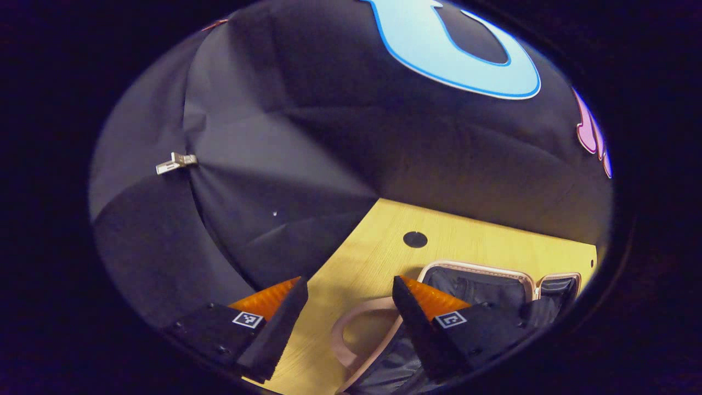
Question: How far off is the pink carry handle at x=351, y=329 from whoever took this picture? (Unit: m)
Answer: Around 0.189 m.

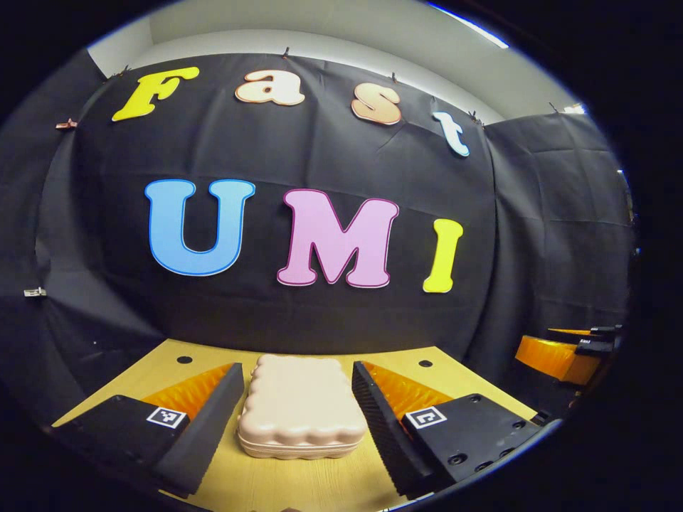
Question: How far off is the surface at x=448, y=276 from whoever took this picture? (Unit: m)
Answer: Around 0.834 m.

